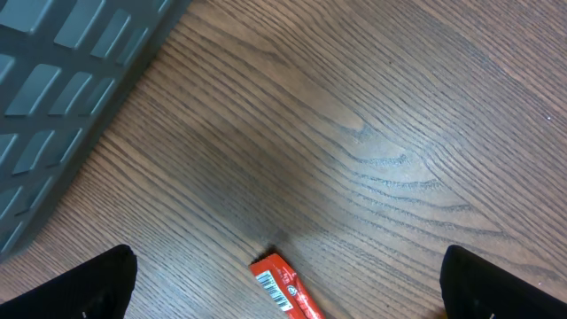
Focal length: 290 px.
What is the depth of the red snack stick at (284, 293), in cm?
22.0
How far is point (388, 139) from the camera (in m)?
0.216
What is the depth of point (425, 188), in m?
0.218
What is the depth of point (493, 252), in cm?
22.0
